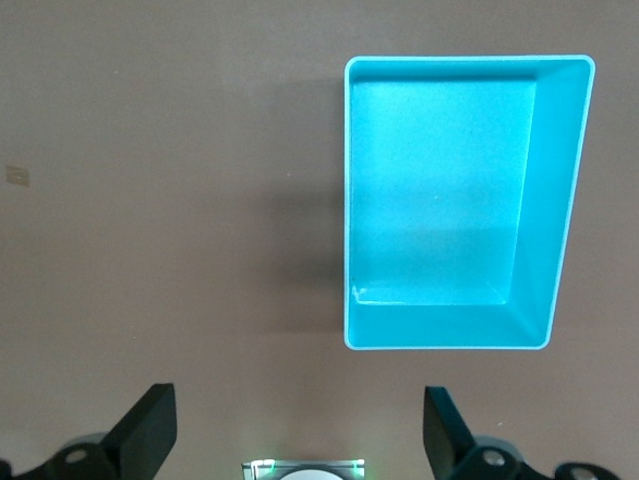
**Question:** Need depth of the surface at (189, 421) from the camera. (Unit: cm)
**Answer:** 66.3cm

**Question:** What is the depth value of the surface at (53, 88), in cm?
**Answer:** 52.4cm

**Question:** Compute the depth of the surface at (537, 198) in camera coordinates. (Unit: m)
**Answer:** 0.495m

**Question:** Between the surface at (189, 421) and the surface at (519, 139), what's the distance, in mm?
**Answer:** 628mm

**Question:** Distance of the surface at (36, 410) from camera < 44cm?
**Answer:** nope

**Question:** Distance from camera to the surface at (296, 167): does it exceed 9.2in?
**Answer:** yep

